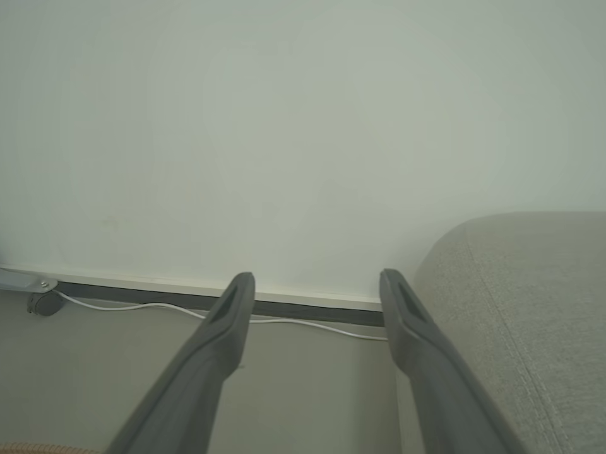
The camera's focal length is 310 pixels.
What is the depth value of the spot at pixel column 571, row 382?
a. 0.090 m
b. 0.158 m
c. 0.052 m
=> b
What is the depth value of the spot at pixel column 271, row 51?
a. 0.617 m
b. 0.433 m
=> b
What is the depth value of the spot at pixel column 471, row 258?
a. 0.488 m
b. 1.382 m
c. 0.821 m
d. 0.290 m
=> d
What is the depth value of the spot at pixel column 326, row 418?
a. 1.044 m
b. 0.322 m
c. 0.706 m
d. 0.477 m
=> d
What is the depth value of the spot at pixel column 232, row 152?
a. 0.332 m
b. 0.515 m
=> b
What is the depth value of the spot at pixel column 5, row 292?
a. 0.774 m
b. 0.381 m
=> a
